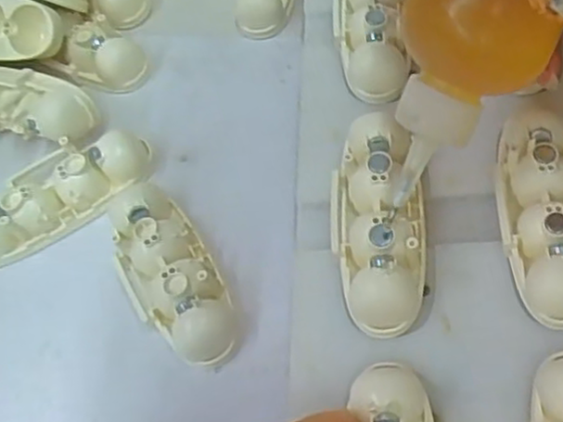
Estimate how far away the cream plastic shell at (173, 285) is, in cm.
21.2
